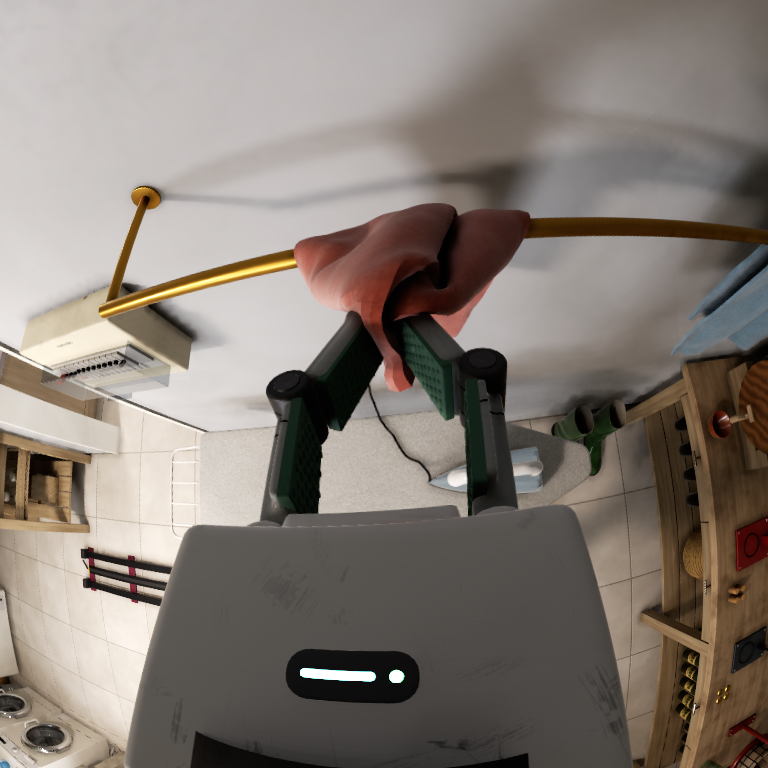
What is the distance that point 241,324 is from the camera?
27.24 inches

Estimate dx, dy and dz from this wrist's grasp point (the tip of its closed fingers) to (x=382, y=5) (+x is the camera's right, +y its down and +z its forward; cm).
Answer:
(-0.3, -28.4, 3.6)

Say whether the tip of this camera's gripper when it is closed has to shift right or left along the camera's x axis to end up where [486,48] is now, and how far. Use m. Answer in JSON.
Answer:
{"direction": "right", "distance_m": 0.088}

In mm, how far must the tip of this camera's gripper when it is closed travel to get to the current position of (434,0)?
292

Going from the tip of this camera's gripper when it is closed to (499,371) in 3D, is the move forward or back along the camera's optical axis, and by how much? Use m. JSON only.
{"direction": "back", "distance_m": 0.048}

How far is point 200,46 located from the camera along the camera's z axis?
7.95 inches

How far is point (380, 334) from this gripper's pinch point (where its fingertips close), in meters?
0.020

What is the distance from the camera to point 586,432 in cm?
145.0

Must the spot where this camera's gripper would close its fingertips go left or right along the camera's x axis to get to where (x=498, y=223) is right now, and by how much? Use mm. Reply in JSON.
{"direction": "right", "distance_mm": 69}

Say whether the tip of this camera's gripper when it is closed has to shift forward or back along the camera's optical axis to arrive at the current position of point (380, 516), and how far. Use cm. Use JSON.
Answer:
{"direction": "back", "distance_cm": 8.9}

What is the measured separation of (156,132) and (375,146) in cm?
23.4

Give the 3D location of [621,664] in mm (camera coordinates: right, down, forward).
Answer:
(1234, 1458, 1299)

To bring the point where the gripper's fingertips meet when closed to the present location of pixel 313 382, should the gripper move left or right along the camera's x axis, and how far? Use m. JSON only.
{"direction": "left", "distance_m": 0.026}

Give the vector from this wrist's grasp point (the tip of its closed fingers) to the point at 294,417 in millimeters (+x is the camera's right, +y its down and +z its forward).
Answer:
(-29, 29, -48)

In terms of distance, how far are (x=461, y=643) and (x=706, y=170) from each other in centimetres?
61.1

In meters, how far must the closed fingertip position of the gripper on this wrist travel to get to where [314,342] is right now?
0.664

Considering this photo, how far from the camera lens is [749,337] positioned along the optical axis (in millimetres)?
432

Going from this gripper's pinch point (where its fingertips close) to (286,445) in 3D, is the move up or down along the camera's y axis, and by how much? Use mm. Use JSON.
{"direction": "down", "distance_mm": 35}

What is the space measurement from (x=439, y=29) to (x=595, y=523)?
6.408 feet

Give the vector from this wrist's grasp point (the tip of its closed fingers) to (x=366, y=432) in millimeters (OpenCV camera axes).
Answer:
(-48, 147, 833)
